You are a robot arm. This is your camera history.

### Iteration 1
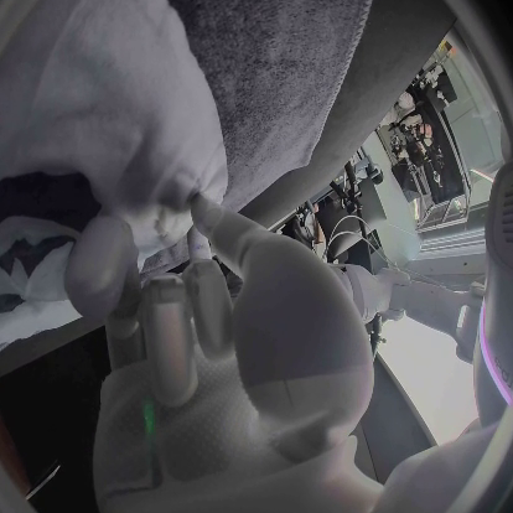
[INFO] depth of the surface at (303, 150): 15 cm
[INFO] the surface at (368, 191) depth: 114 cm
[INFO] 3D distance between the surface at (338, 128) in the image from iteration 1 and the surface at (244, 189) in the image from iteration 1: 13 cm

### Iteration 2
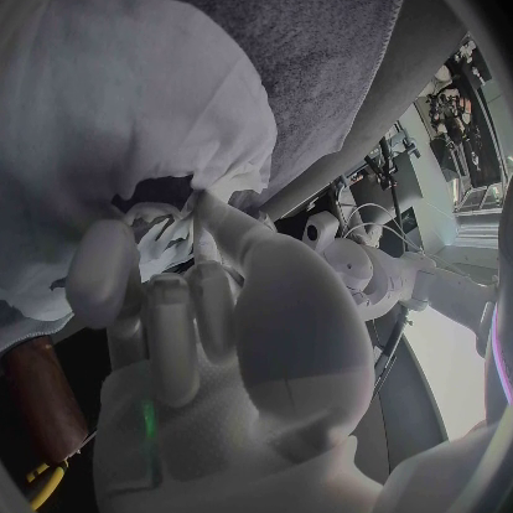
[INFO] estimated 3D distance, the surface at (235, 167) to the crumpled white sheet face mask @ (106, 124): 8 cm
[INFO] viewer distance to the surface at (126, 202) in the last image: 7 cm
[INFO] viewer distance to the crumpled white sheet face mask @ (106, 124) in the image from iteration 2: 3 cm
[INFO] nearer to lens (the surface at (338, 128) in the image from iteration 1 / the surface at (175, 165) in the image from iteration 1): the surface at (175, 165) in the image from iteration 1
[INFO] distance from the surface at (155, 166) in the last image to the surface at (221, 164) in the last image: 4 cm
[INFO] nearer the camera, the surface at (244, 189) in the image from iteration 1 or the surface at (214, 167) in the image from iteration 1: the surface at (214, 167) in the image from iteration 1
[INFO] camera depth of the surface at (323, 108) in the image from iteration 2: 10 cm
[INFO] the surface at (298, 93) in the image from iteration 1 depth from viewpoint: 8 cm
